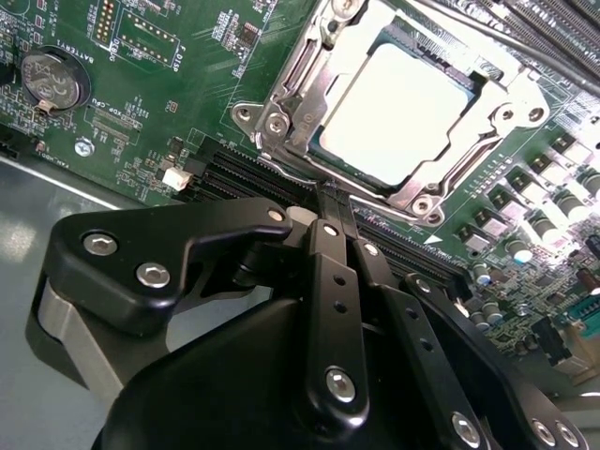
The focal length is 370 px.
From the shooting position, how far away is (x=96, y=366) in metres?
0.066

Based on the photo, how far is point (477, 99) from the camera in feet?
0.419

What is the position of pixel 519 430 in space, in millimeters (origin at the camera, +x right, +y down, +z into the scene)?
(46, 43, 76)

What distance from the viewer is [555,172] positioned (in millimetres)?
143

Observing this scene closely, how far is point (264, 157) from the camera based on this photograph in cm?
15.0

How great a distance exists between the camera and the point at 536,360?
0.685 ft

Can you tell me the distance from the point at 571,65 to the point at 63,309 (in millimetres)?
165

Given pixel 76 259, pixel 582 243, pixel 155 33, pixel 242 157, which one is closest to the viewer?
pixel 76 259

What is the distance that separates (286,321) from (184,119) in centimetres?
9.7

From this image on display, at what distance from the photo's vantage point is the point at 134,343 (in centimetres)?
7.0

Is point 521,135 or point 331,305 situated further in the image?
point 521,135

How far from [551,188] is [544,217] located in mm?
15

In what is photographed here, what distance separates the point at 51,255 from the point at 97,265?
10 mm

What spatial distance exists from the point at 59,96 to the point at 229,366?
0.409ft

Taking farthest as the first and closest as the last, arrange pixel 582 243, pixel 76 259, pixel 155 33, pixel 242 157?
pixel 582 243 → pixel 242 157 → pixel 155 33 → pixel 76 259

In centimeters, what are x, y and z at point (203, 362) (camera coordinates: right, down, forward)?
(-1.7, 2.5, 6.6)

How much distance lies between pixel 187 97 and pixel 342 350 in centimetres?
11.0

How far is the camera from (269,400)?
65 millimetres

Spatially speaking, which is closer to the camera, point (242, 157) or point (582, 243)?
point (242, 157)

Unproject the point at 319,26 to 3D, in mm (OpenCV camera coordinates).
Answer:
(7, -63, 119)

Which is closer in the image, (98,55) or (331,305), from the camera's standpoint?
(331,305)

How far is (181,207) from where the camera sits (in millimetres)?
98

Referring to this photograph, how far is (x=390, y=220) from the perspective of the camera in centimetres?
16.8
